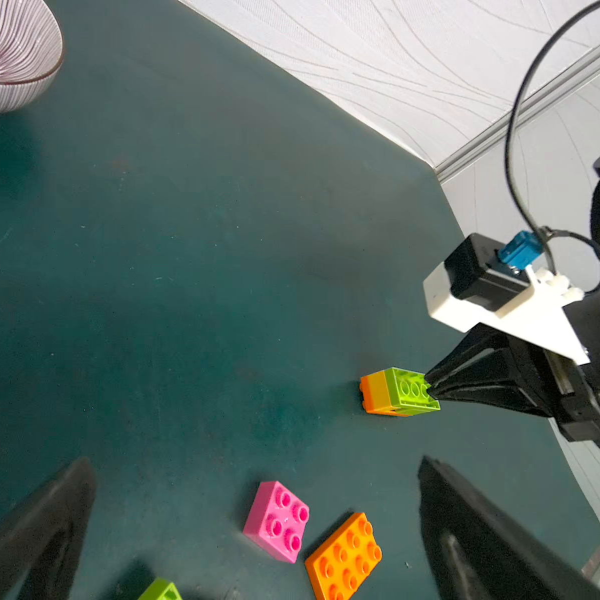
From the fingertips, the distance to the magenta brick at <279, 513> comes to 0.14 metres.
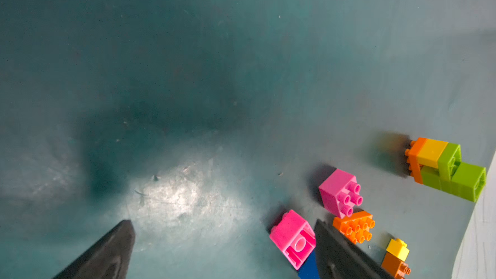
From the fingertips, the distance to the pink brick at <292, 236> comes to 0.08 metres.
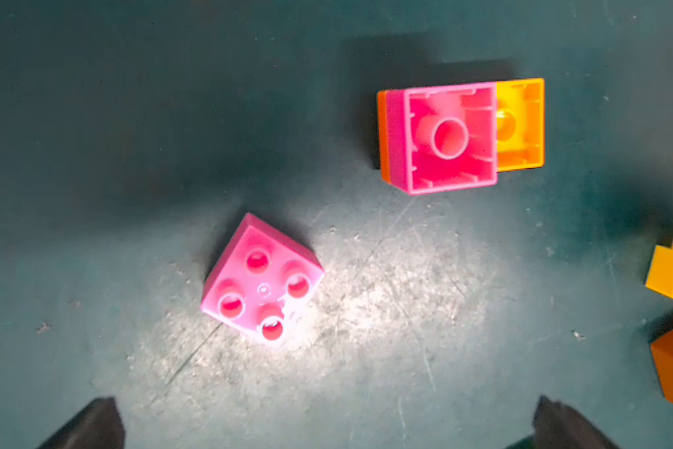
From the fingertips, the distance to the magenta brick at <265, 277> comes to 0.06 metres.
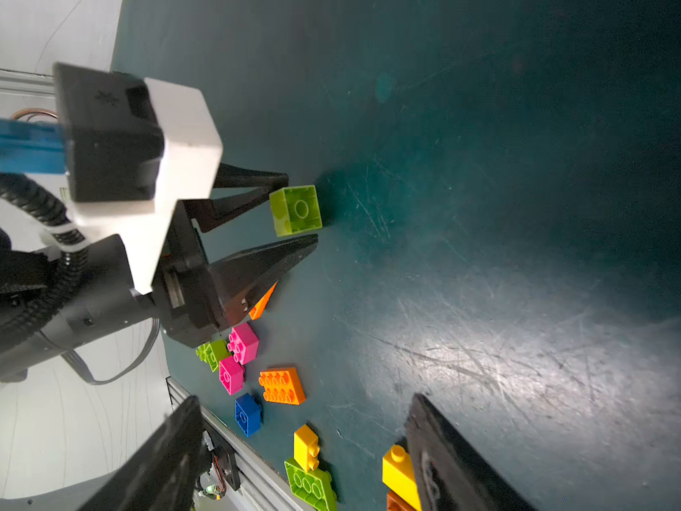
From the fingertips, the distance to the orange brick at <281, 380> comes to 0.21 metres.
